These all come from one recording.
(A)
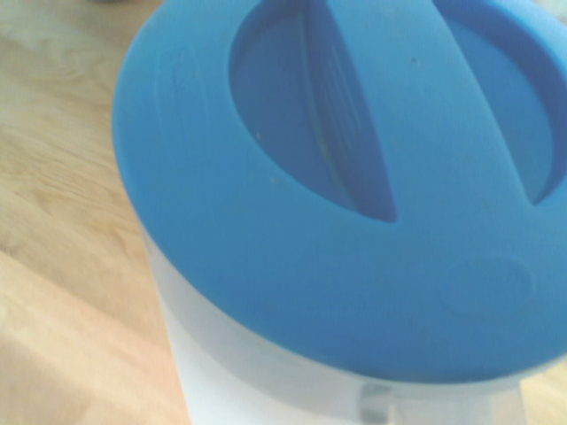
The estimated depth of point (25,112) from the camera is 0.542 meters.
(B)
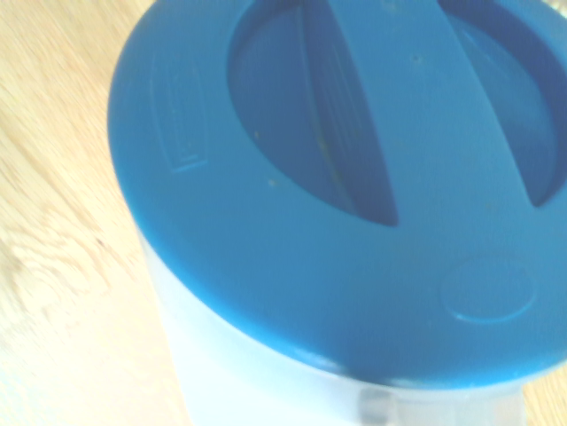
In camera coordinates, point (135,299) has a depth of 0.344 meters.
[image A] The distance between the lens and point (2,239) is 0.469 meters.
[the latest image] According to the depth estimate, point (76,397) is 0.359 meters from the camera.
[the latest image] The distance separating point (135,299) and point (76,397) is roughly 0.080 meters.
